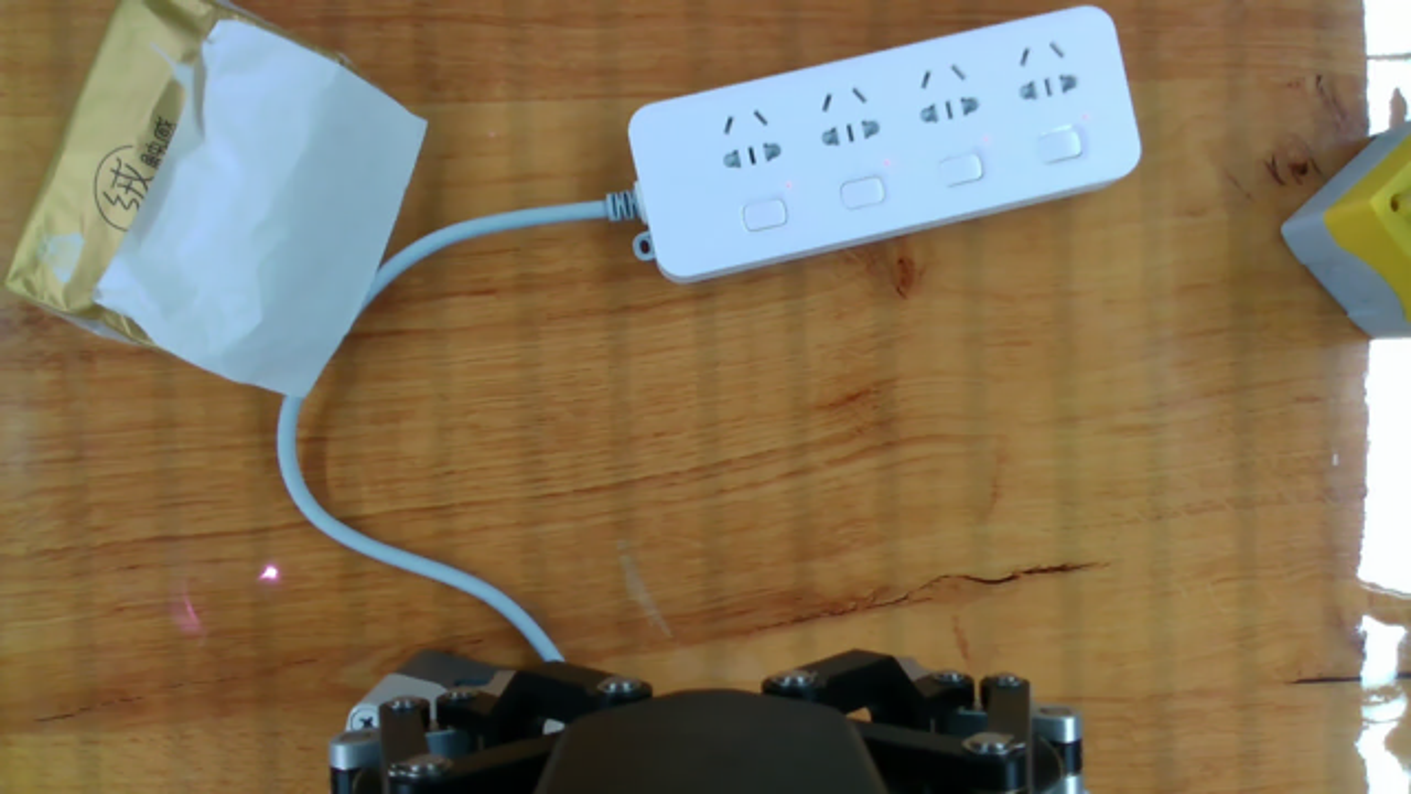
### How broad is the white power strip (cm)?
approx. 7.6 cm

### Roughly how long would you say the white power strip is (cm)?
approx. 21.1 cm

### What's the z-distance of the white power strip from the camera (cm)?
approx. 42.2 cm

